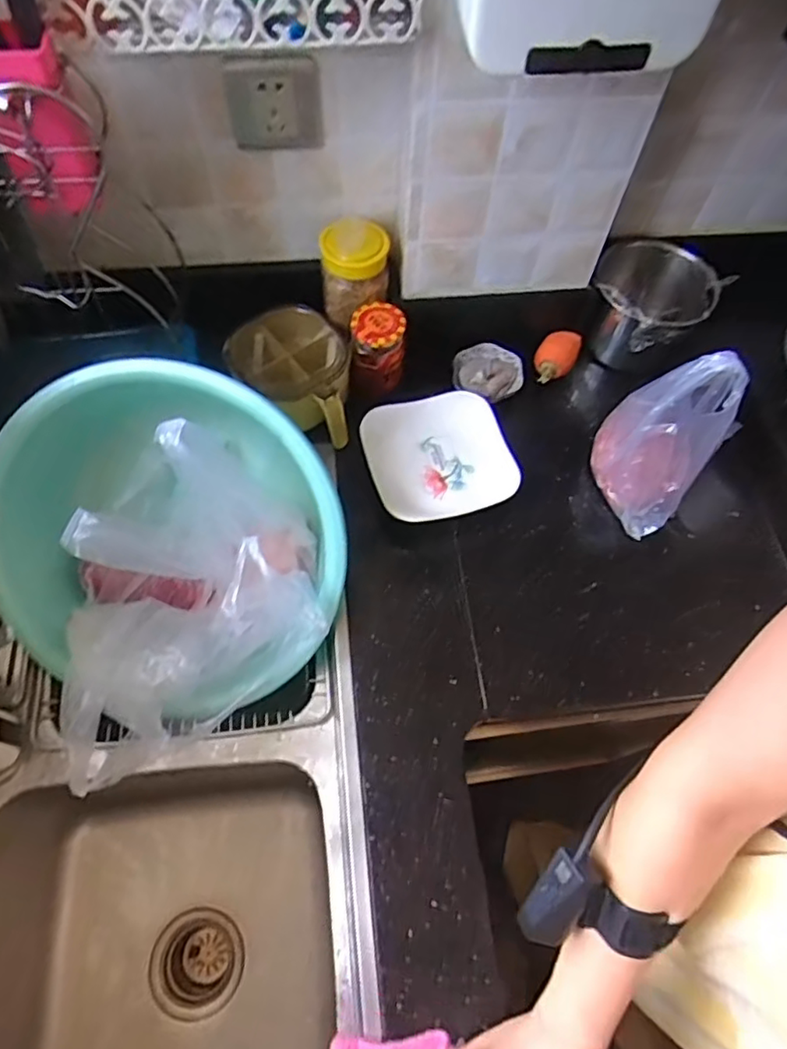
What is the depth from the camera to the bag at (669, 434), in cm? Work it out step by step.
Edges: (735, 352), (615, 517)
Real size across the line of sight ≈ 22.6 cm
Size in the image = √((735 − 615)² + (517 − 352)²) = 204 px
Focal length ≈ 620 px
Distance from the camera = focal length × real size / size in the image = 620 × 22.6 / 204 = 68.7 cm
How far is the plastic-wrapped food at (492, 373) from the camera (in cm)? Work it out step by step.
Edges: (452, 373), (523, 373)
Real size across the line of sight ≈ 9.5 cm
Size in the image = 523 − 452 = 71 px
Distance from the camera = focal length × real size / size in the image = 620 × 9.5 / 71 = 83.0 cm
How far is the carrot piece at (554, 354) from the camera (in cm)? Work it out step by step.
Edges: (570, 331), (541, 384)
Real size across the line of sight ≈ 8.1 cm
Size in the image = √((570 − 541)² + (384 − 331)²) = 60 px
Distance from the camera = focal length × real size / size in the image = 620 × 8.1 / 60 = 83.7 cm
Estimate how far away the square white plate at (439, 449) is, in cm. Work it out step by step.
Edges: (369, 474), (505, 439)
Real size across the line of sight ≈ 17.3 cm
Size in the image = √((505 − 369)² + (474 − 439)²) = 140 px
Distance from the camera = focal length × real size / size in the image = 620 × 17.3 / 140 = 76.6 cm
